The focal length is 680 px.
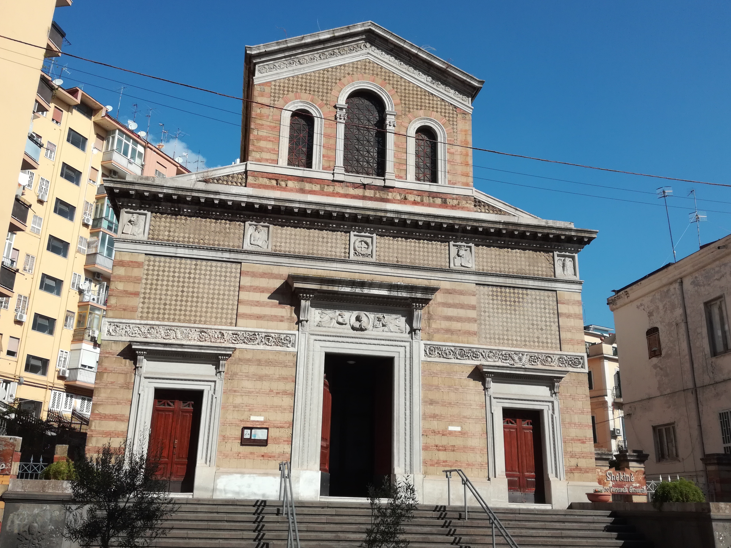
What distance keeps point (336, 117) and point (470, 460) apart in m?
10.8

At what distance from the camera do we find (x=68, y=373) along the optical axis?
1454 inches

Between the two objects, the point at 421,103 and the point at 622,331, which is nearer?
the point at 421,103

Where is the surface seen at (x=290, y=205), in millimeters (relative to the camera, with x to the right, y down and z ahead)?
(-2097, -1918, 18808)

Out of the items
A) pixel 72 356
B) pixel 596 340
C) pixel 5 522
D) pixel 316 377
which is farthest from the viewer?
pixel 596 340

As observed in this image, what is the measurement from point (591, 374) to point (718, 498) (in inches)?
1008

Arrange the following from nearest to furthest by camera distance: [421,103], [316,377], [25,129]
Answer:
[316,377] → [421,103] → [25,129]

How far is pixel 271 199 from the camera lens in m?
18.8

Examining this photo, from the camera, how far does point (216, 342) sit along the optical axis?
699 inches

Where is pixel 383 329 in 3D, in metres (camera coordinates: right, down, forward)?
(0.51, 1.53, 18.81)

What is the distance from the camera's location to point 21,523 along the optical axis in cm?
1234

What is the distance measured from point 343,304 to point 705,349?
13.4 meters

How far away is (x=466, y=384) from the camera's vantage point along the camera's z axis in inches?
739

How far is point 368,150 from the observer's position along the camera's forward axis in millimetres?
21021

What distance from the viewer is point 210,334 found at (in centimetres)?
1779

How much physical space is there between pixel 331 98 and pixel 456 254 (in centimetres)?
626

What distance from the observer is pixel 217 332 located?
1784 cm

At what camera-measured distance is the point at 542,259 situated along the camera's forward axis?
20485 mm

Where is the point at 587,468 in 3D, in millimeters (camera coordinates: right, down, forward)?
(6158, 5384, 18860)

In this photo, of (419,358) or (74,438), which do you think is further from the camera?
(74,438)

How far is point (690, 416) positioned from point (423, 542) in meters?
13.8

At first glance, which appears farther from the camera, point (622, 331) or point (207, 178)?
point (622, 331)

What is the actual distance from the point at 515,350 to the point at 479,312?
147 centimetres
